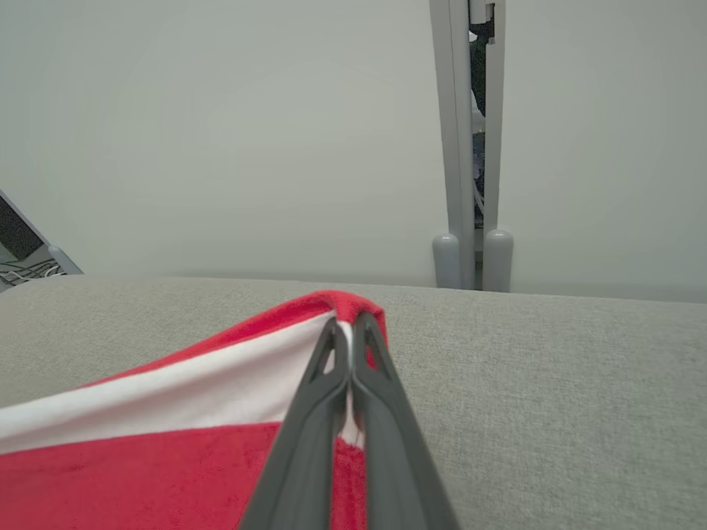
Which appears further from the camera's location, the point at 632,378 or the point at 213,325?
the point at 213,325

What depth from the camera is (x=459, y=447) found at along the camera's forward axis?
193 millimetres

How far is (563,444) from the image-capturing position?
0.187 m

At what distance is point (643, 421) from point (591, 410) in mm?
25

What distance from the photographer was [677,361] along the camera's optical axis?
0.708ft

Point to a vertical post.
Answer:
(467, 148)

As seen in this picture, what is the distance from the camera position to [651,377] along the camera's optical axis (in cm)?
21.1

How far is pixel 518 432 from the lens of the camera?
0.643ft

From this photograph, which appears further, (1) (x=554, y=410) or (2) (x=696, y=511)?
(1) (x=554, y=410)

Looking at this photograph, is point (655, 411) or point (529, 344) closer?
point (655, 411)

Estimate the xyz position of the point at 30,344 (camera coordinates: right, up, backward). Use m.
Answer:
(-0.311, -0.076, -0.332)

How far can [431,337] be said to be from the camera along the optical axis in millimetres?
259

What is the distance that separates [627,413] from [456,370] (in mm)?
93

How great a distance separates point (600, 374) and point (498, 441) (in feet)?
0.262

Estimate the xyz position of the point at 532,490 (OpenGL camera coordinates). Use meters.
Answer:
(0.085, -0.107, -0.172)

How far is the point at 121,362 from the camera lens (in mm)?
286

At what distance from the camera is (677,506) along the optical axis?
15.7 cm

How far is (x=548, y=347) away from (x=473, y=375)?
0.179ft
